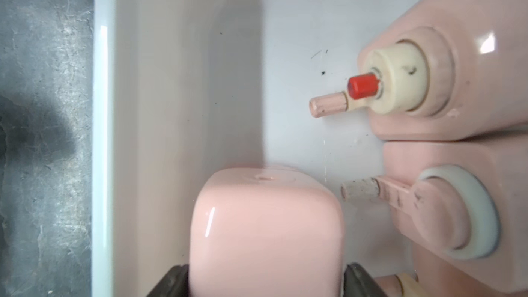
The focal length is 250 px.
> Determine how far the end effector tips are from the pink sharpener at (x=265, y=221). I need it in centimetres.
Roughly 2.8 centimetres
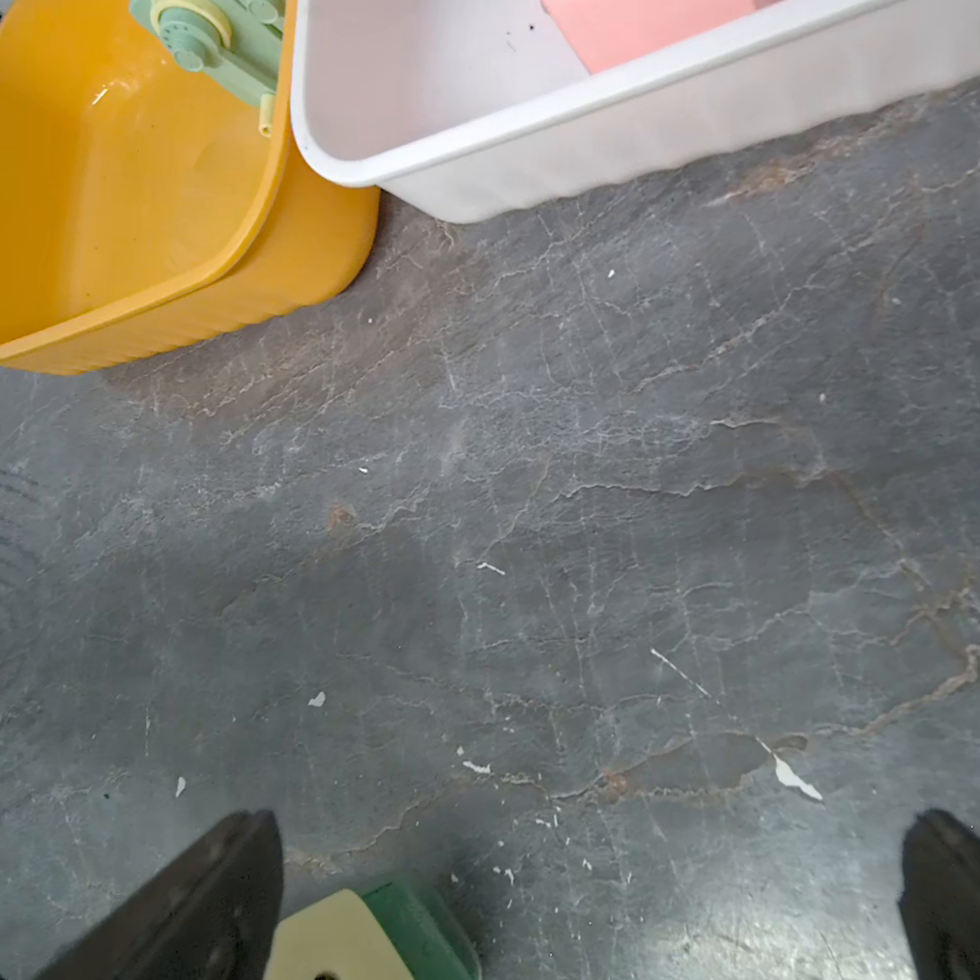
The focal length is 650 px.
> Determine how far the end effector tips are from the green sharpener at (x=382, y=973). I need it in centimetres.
Roughly 17.7 centimetres
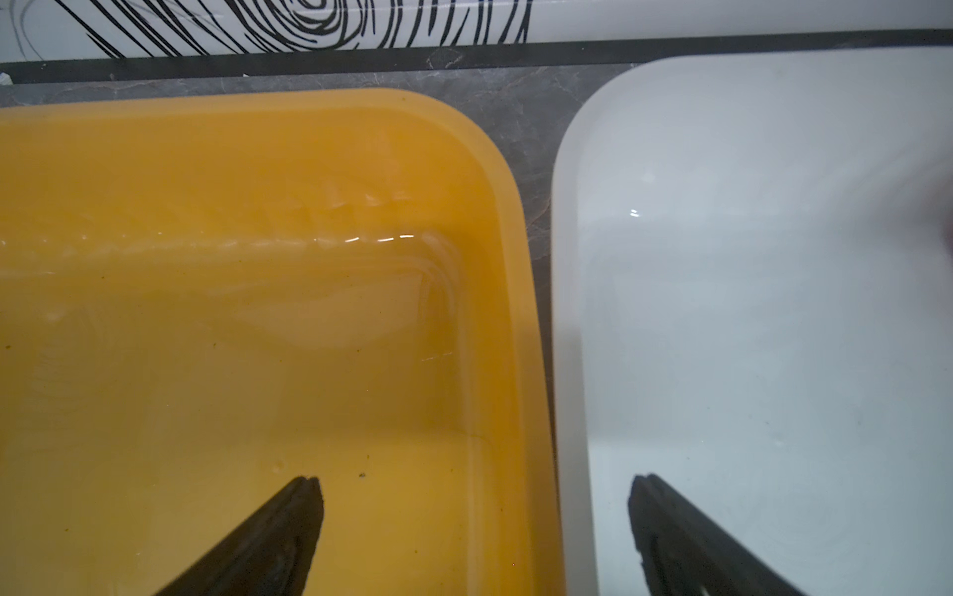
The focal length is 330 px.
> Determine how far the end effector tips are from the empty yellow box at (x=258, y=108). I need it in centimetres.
Roughly 13.7 centimetres
